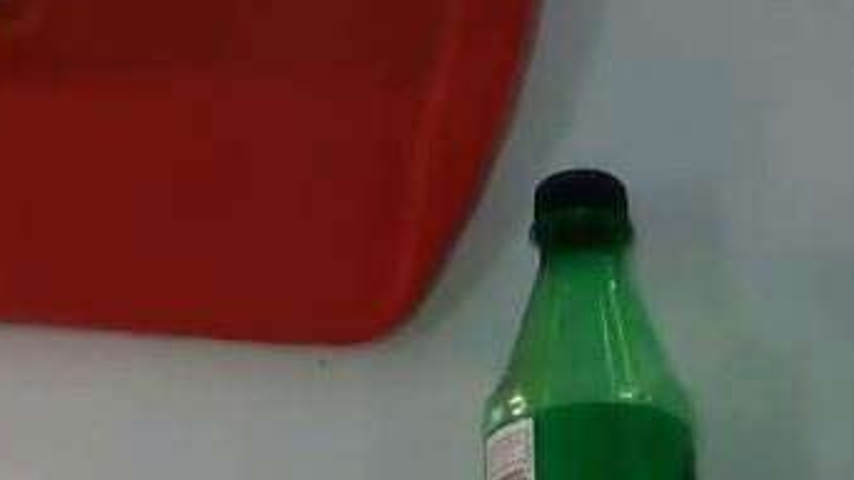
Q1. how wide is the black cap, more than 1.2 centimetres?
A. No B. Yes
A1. B. Yes

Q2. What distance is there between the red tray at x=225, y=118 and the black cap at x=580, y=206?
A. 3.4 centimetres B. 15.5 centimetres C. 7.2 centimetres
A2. B. 15.5 centimetres

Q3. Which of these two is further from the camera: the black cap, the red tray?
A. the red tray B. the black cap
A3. A. the red tray

